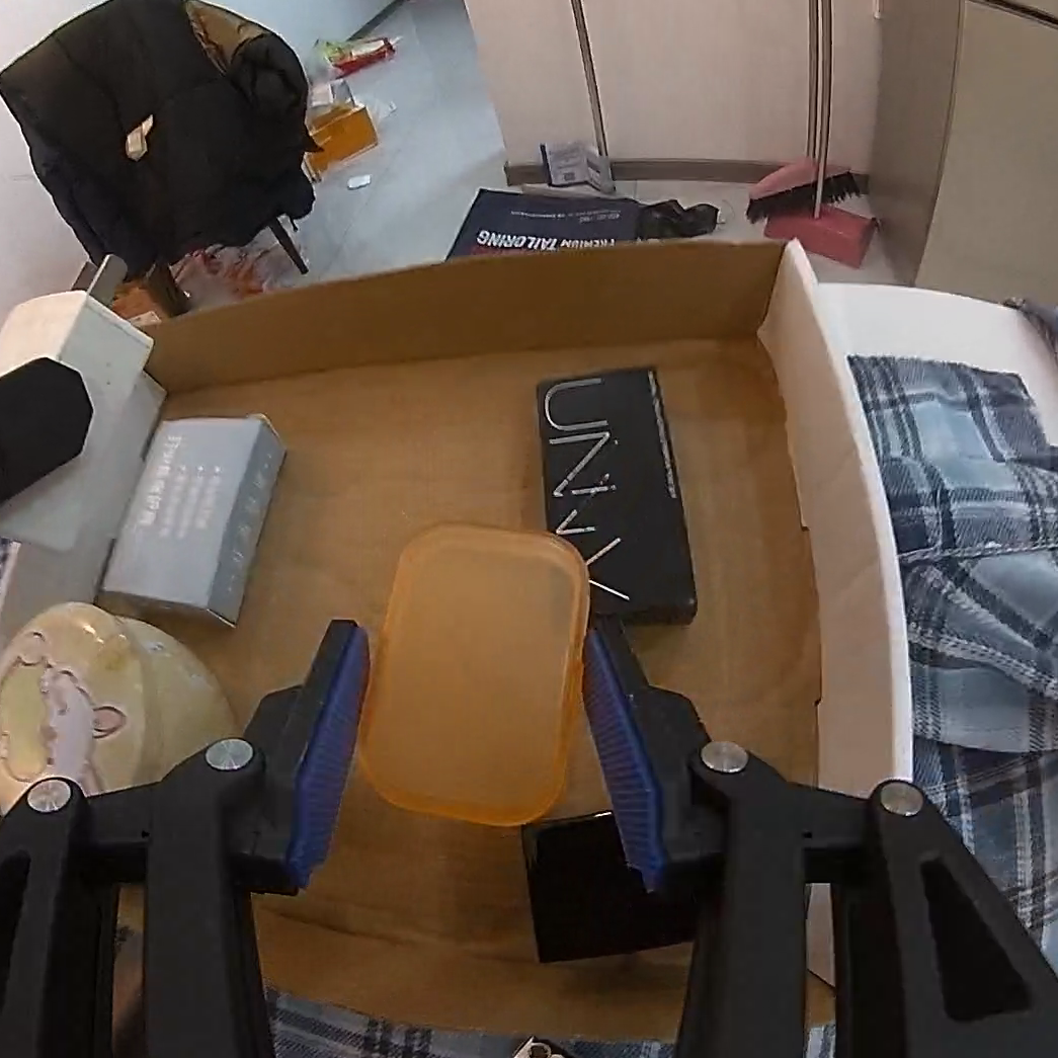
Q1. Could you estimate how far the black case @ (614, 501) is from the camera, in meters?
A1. It's 0.147 m away.

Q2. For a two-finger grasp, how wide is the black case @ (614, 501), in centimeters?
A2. It's about 3.3 cm across.

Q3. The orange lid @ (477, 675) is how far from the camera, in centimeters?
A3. About 11.2 cm from the camera.

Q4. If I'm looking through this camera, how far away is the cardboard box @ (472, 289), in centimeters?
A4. Roughly 17.8 cm.

